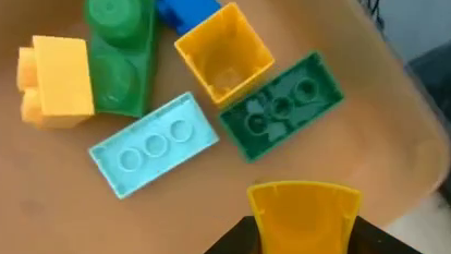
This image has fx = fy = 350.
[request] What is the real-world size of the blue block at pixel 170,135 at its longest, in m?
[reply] About 0.06 metres.
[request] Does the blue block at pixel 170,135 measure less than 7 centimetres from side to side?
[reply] Yep.
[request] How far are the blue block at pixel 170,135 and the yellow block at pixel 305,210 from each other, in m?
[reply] Just about 0.12 metres.
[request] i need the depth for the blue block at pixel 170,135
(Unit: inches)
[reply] I'd say 8 inches.
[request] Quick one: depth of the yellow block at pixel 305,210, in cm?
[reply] Somewhere near 9 centimetres.
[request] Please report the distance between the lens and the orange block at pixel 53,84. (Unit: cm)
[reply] It's roughly 14 centimetres from the lens.
